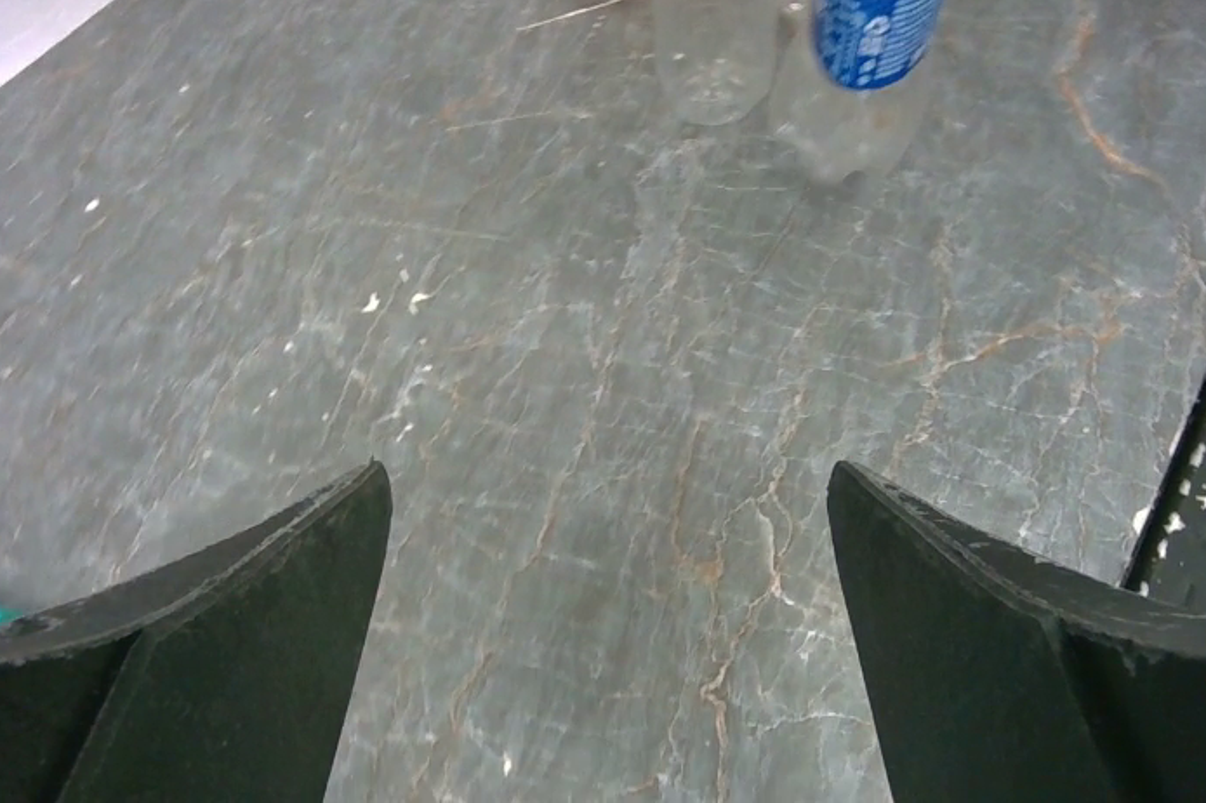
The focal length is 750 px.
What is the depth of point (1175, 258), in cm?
34.6
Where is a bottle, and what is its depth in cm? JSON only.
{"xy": [706, 91], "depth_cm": 40.5}
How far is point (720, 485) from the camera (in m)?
0.320
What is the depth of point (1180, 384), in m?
0.318
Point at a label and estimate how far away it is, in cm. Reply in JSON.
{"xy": [874, 13], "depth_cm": 25.7}
